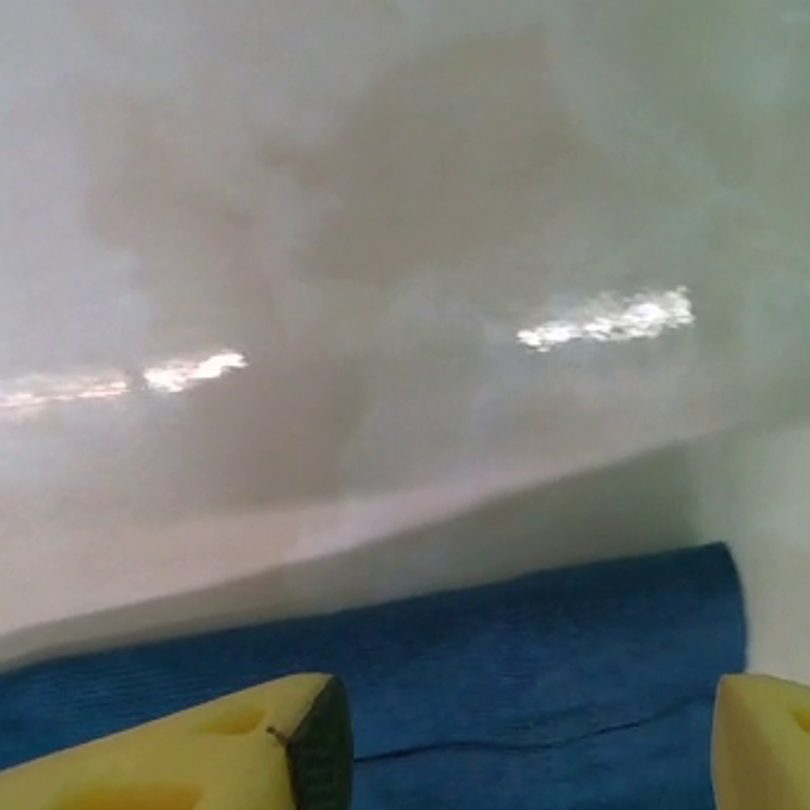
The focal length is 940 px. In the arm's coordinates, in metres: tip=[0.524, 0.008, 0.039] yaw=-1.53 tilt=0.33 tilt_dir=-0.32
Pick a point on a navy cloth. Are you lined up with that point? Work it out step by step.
Navy cloth: pixel (533, 713)
Spot straight below the gripper: (507, 625)
Offset right in the image ≈ 0.003 m
Offset up in the image ≈ -0.012 m
Image right, in the arm's axes = (cos(yaw), sin(yaw)) = (cos(-1.53), sin(-1.53)) = (0.041, -0.999)
Image up, in the arm's axes = (-sin(yaw), cos(yaw)) = (0.999, 0.041)
Move = offset right × image right + offset up × image up = 0.003 × (0.041, -0.999) + (-0.012) × (0.999, 0.041) = (-0.012, -0.003) m
Goal = tip + move = (0.524, 0.008) + (-0.012, -0.003) = (0.512, 0.005) m
Length of the move = √((-0.012)² + (-0.003)²) = 0.012 m
Lined up (within 0.02 m)? 0.012 < 0.02, so yes
